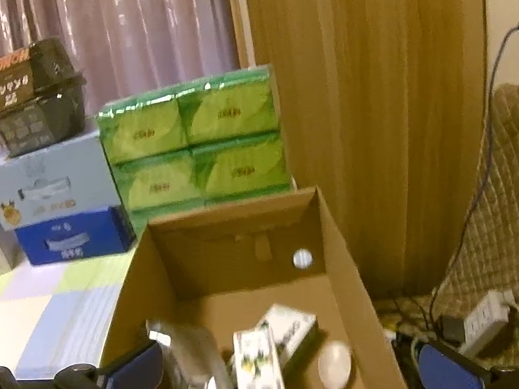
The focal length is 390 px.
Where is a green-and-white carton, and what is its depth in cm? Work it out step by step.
Position in the image: (264, 386)
Edge pixels: (236, 387), (282, 377)
Apparent size = √((282 - 236)² + (387 - 377)²) = 47 px
Physical size ≈ 4.0 cm
Distance = focal length × physical size / apparent size = 390 × 4.0 / 47 = 33.2 cm
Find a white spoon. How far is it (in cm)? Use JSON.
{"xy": [333, 386], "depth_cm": 36.1}
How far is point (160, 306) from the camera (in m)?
0.43
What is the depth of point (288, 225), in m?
0.46
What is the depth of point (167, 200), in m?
0.56
